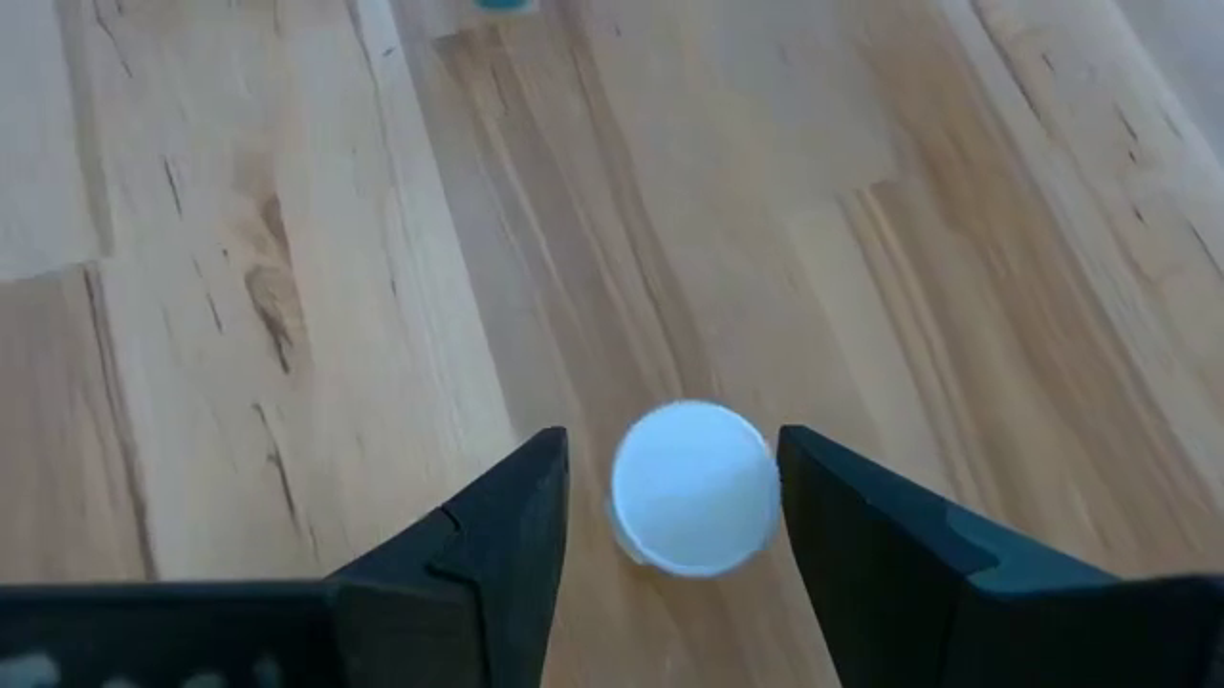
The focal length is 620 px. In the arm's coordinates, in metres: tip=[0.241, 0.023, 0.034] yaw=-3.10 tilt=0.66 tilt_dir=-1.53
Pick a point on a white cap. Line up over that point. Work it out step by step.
White cap: pixel (693, 486)
Where the gripper would land: (684, 450)
Offset right in the image ≈ 0.000 m
Offset up in the image ≈ -0.007 m
Image right, in the arm's axes = (cos(yaw), sin(yaw)) = (cos(-3.10), sin(-3.10)) = (-0.999, -0.042)
Image up, in the arm's axes = (-sin(yaw), cos(yaw)) = (0.042, -0.999)
Move = offset right × image right + offset up × image up = 0.000 × (-0.999, -0.042) + (-0.007) × (0.042, -0.999) = (0.000, 0.007) m
Target = tip + move = (0.241, 0.023) + (0.000, 0.007) = (0.241, 0.030) m
Distance to move = √(0.000² + 0.007²) = 0.007 m
Lined up to begin with (within 0.02 m)? 0.007 < 0.02, so yes
